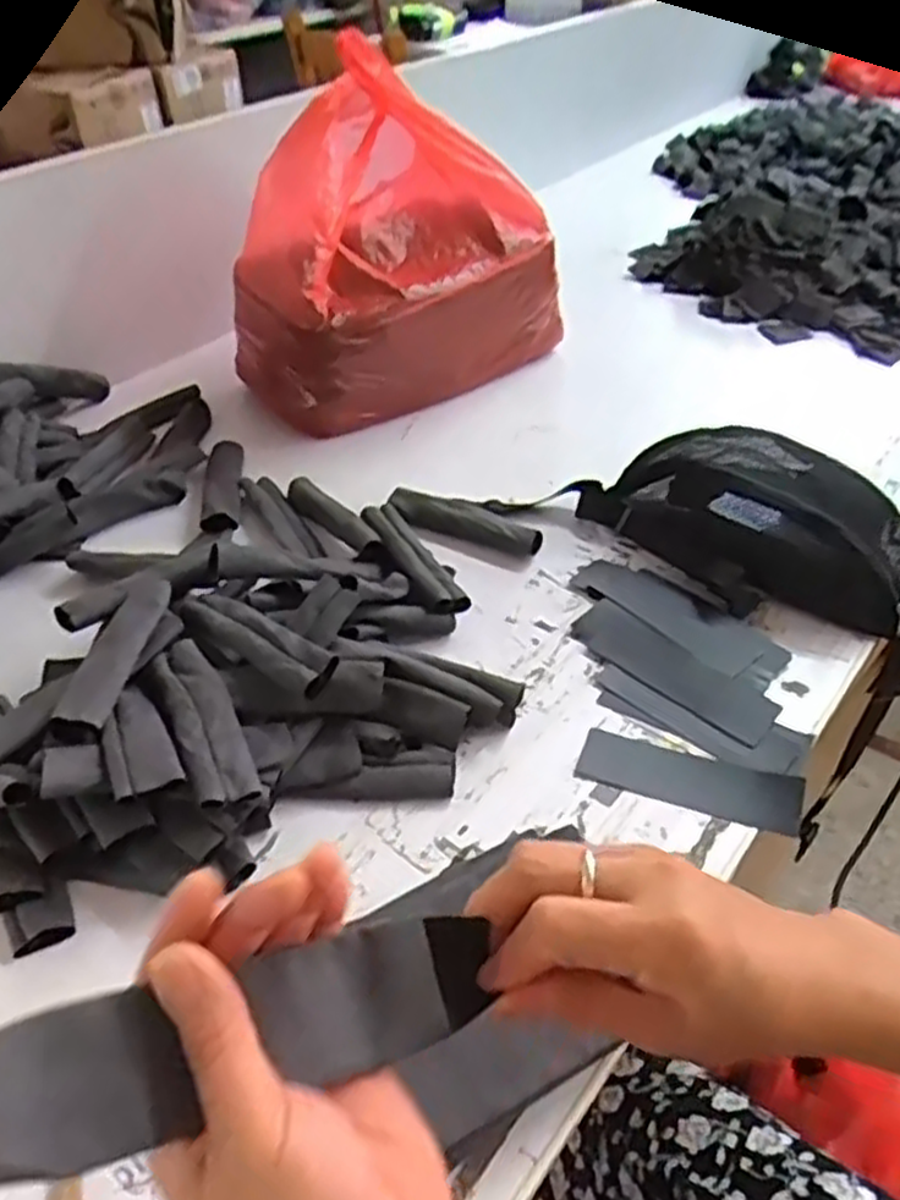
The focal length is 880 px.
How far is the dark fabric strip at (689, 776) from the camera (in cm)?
60.8
